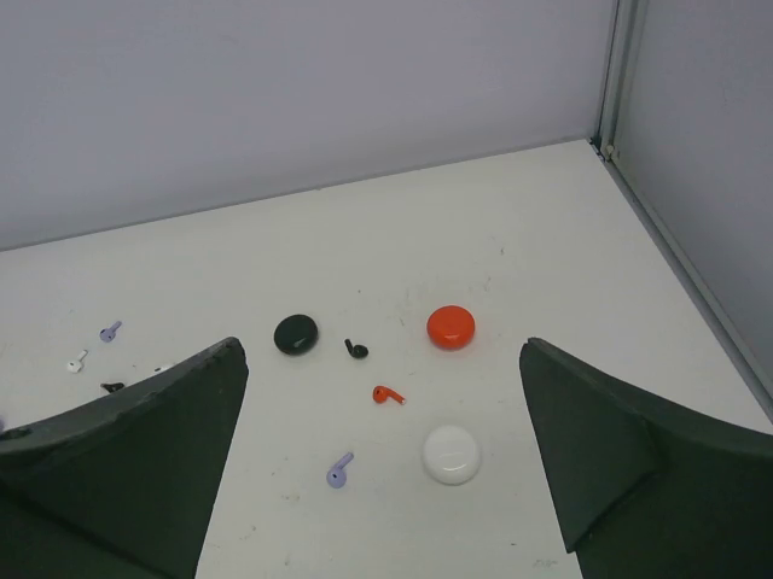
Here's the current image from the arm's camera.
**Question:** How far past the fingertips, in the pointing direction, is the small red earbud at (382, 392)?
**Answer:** around 0.132 m

